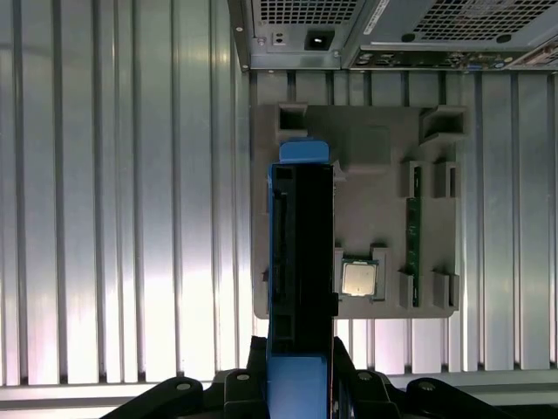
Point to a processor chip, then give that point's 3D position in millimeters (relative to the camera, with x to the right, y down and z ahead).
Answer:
(359,279), at (79, 65, 340)

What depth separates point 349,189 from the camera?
35.1 centimetres

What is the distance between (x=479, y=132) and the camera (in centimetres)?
36.2

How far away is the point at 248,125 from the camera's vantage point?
13.96 inches

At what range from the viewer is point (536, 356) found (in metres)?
0.370

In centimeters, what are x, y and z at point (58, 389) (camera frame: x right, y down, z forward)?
(-22.8, 18.2, 35.2)

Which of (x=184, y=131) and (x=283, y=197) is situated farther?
(x=184, y=131)

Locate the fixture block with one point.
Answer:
[384, 175]

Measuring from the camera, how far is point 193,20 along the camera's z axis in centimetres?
35.1

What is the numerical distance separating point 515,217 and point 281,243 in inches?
13.78

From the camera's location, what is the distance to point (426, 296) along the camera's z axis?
0.350 meters

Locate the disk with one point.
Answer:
(301, 253)

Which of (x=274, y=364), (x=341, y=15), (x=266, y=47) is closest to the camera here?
(x=274, y=364)

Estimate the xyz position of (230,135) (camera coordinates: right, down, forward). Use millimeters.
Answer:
(-50, -79, 354)

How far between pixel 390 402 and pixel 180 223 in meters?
0.295

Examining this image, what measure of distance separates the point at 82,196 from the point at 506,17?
40.7 cm

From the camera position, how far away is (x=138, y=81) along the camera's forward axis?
35.0 centimetres

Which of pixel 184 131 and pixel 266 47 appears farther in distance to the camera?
pixel 184 131

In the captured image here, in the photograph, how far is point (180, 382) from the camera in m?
0.101

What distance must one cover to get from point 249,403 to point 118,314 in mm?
314
